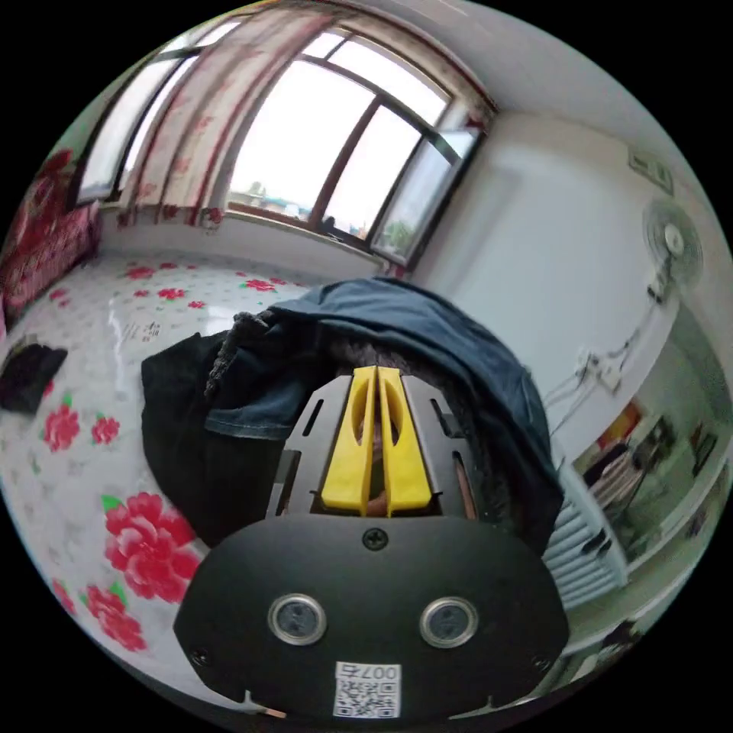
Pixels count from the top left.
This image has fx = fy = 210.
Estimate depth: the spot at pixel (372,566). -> Around 39 millimetres
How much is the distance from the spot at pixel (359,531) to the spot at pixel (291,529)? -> Around 18 millimetres
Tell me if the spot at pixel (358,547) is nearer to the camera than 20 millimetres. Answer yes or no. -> No
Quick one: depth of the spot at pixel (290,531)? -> Around 46 millimetres
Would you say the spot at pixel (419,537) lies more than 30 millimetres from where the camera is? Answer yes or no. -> Yes
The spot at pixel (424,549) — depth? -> Around 42 millimetres
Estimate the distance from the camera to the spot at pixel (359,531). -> Around 46 millimetres
